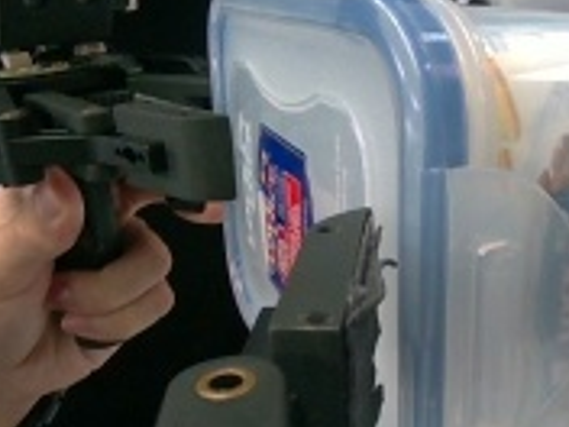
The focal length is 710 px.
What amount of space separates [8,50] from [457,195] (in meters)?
0.221

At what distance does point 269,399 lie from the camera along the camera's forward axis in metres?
0.066

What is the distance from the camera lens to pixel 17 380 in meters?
0.300

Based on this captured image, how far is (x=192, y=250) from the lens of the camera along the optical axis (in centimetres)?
120.5

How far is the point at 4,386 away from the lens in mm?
302

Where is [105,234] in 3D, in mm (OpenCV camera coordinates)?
(-63, 8, 274)

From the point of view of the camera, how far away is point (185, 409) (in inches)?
2.62

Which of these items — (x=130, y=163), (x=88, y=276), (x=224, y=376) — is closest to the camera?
(x=224, y=376)

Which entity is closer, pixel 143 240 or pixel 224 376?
pixel 224 376

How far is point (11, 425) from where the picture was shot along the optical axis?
0.322 metres

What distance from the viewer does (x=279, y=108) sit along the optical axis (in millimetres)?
162

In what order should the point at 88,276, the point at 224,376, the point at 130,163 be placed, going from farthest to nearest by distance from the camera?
1. the point at 88,276
2. the point at 130,163
3. the point at 224,376

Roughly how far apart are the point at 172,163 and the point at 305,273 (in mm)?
123

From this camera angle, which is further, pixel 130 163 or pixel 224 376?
pixel 130 163

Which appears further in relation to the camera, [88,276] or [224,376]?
[88,276]

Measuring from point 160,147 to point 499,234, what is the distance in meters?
0.128

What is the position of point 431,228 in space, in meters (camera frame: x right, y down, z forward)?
(0.019, 0.002, 0.089)

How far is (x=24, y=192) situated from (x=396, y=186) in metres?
0.190

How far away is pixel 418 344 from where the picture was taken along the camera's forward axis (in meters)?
0.092

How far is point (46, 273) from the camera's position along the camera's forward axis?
0.886 feet

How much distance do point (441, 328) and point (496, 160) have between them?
0.077 ft

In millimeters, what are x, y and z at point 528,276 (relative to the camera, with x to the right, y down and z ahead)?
(34, 9, 94)

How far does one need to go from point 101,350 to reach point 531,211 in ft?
0.792
